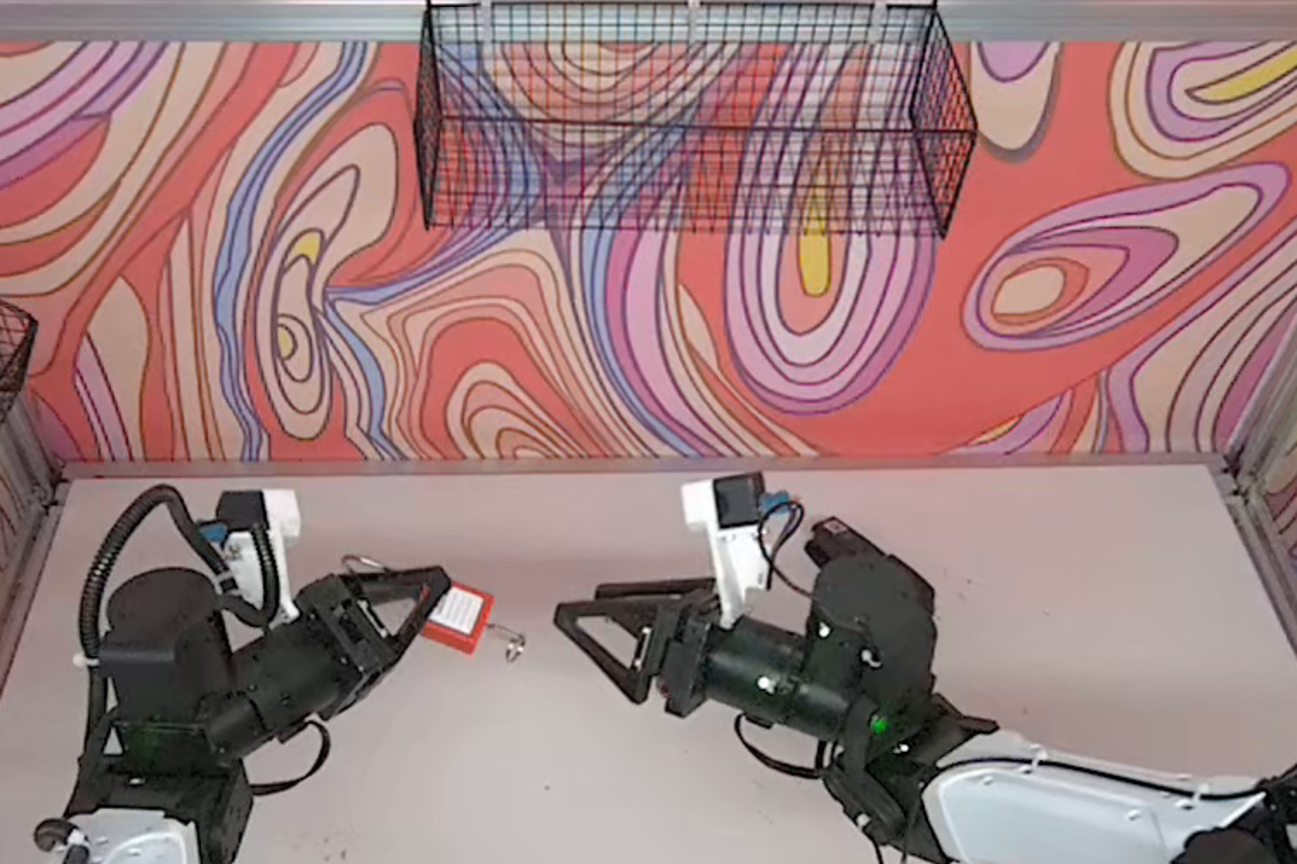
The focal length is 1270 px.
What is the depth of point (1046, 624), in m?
1.126
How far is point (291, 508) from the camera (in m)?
0.791
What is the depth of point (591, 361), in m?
1.200
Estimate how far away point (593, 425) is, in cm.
125.5
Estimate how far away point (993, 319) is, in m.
1.175
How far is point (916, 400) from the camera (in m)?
1.240
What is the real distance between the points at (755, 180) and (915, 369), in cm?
26.3
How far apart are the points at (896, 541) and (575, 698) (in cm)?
35.4
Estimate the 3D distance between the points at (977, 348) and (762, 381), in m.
0.203
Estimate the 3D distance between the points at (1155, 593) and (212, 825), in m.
0.869
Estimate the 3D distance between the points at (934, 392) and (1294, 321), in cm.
32.6
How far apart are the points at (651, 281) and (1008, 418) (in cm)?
39.8
